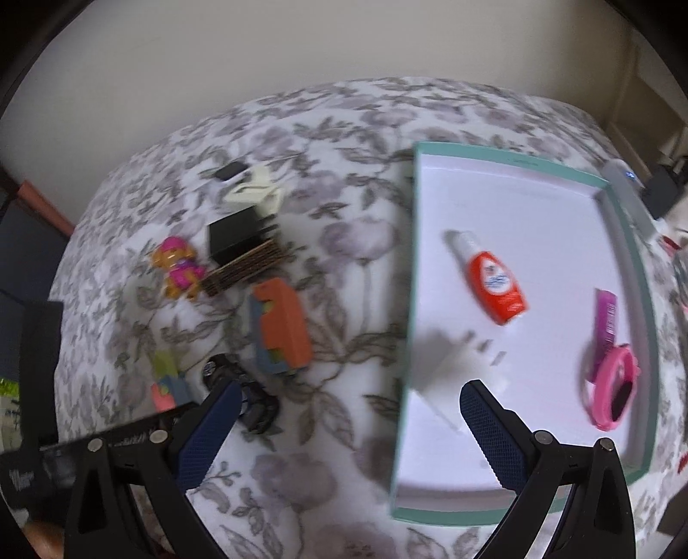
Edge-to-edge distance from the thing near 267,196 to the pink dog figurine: 0.058 m
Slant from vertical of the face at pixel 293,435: 90 deg
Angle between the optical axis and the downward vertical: 28 deg
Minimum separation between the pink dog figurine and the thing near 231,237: 0.021 m
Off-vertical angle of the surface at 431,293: 89 deg
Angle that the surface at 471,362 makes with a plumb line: 88 deg
